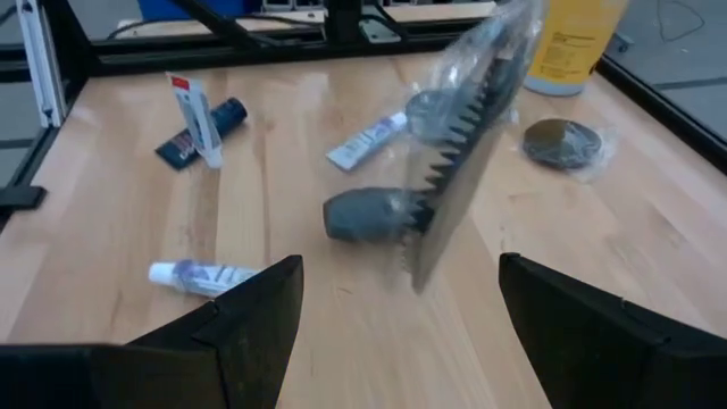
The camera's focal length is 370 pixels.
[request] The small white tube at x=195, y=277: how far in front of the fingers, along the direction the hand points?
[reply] Close to 142 mm.
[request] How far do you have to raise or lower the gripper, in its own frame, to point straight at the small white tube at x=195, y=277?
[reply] The gripper should go 90 mm down.
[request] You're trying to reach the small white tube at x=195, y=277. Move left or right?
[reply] The small white tube at x=195, y=277? left.
